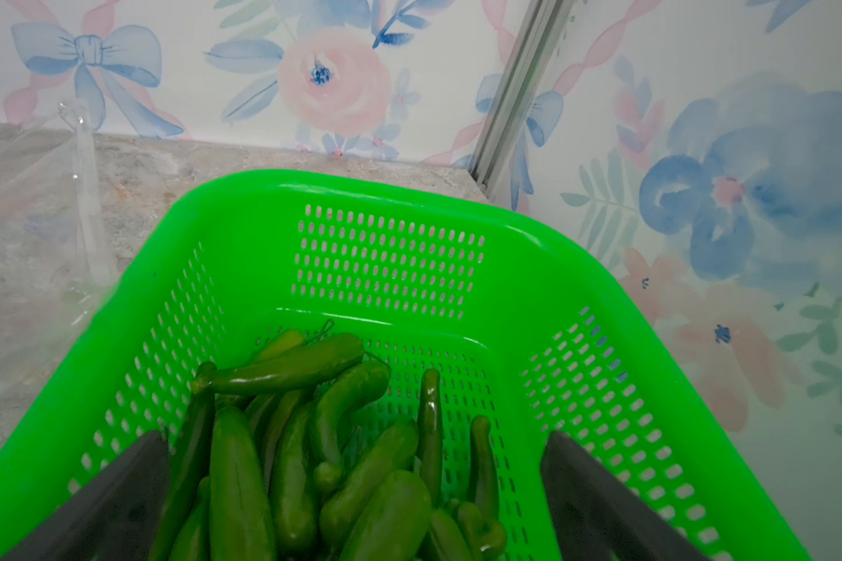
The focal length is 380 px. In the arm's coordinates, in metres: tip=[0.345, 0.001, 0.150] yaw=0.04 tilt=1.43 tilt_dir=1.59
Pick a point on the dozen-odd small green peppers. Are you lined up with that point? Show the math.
Dozen-odd small green peppers: at (289, 370)
Spot straight below the gripper: (337, 545)
Offset right in the picture ≈ -0.028 m
Offset up in the picture ≈ 0.083 m
Picture right, in the arm's axes = (cos(yaw), sin(yaw)) = (cos(0.04), sin(0.04)) = (0.999, 0.040)
Picture up, in the arm's axes = (-sin(yaw), cos(yaw)) = (-0.040, 0.999)
Move = offset right × picture right + offset up × picture up = -0.028 × (0.999, 0.040) + 0.083 × (-0.040, 0.999) = (-0.031, 0.082) m
New position = tip + move = (0.345, 0.001) + (-0.031, 0.082) = (0.314, 0.083) m
Distance to move = √((-0.031)² + 0.082²) = 0.088 m
Lined up (within 0.02 m)? 0.088 ≥ 0.02, so no
